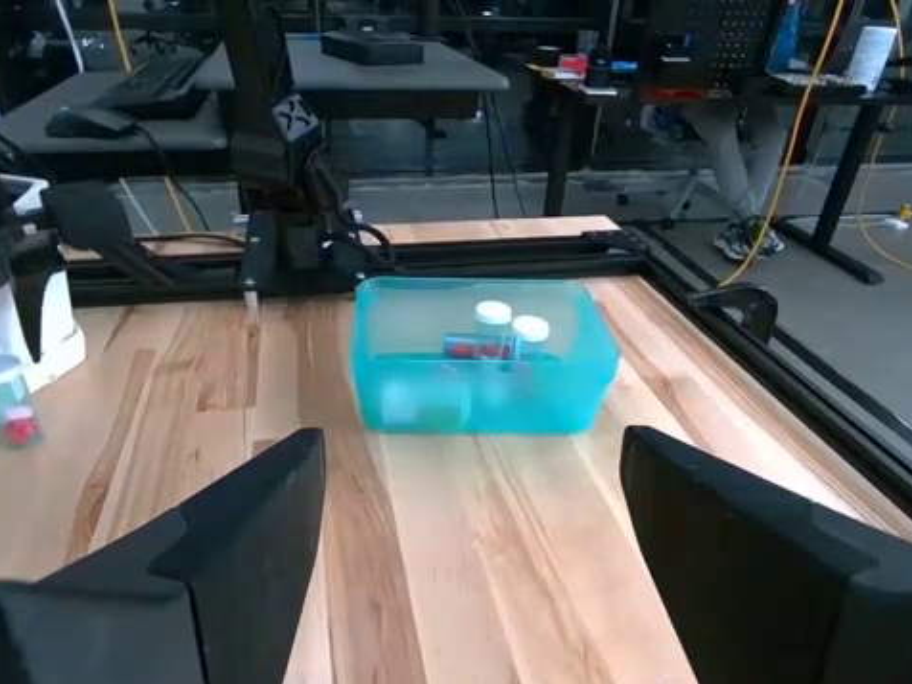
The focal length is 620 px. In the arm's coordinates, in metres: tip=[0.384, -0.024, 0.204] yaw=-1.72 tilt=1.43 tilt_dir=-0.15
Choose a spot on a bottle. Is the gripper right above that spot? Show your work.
Bottle: at (4, 405)
Going straight down, the gripper lands: below the picture
Gap right in the picture ≈ -0.272 m
Gap up in the picture ≈ 0.235 m
Picture right, in the arm's axes = (cos(yaw), sin(yaw)) = (cos(-1.72), sin(-1.72)) = (-0.149, -0.989)
Picture up, in the arm's axes = (-sin(yaw), cos(yaw)) = (0.989, -0.149)
Move = gap right × picture right + gap up × picture up = -0.272 × (-0.149, -0.989) + 0.235 × (0.989, -0.149) = (0.273, 0.234) m
Target = tip + move = (0.384, -0.024) + (0.273, 0.234) = (0.657, 0.210) m
Distance to move = √(0.273² + 0.234²) = 0.360 m
Lined up (within 0.02 m)? 0.360 ≥ 0.02, so no
